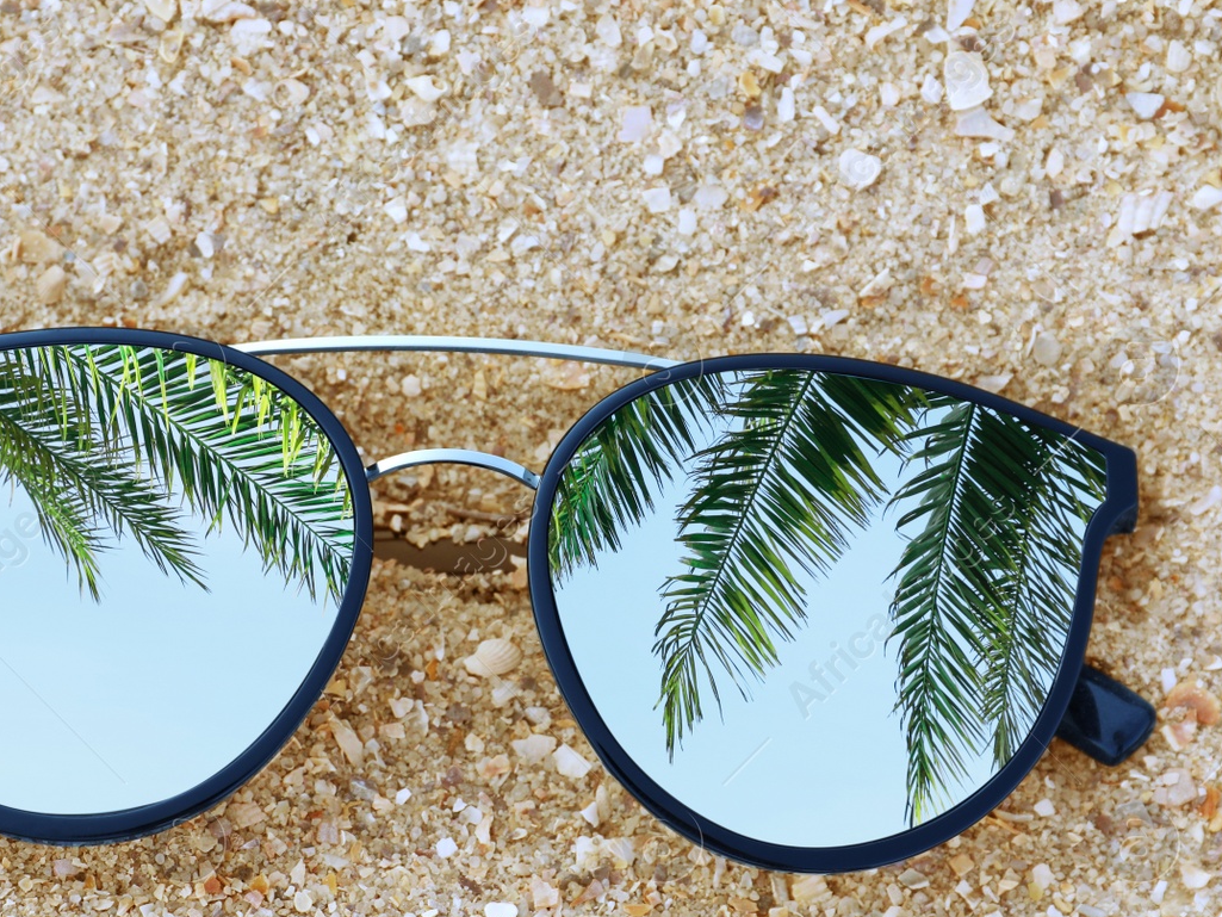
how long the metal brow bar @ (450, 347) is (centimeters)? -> 4.7 centimeters
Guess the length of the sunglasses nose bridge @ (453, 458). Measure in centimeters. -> 1.8 centimeters
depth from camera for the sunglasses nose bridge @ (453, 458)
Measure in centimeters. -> 14.4 centimeters
